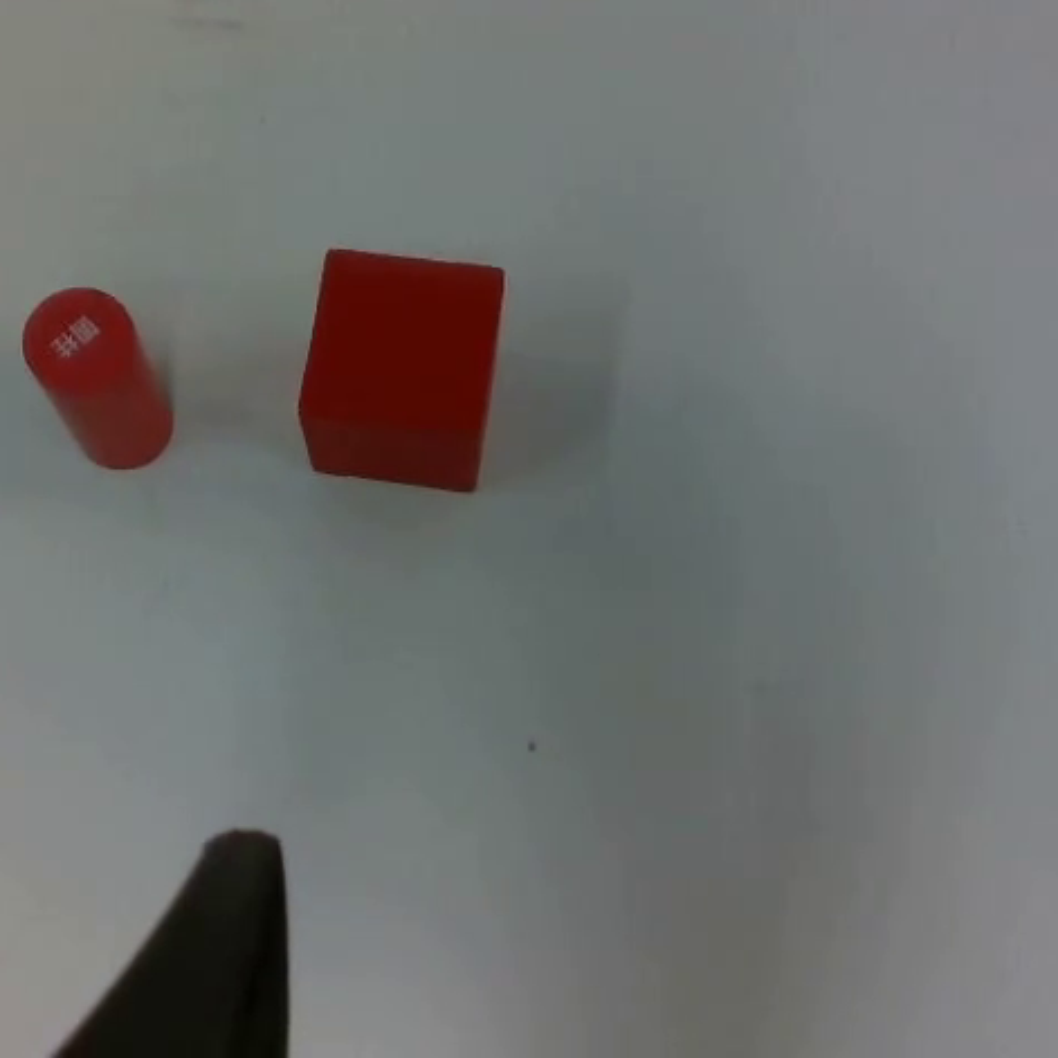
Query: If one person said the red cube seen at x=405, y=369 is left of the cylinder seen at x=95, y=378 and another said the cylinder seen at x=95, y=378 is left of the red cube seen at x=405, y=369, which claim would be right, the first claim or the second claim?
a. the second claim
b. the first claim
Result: a.
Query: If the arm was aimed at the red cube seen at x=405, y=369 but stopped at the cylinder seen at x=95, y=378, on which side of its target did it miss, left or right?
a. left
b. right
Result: a.
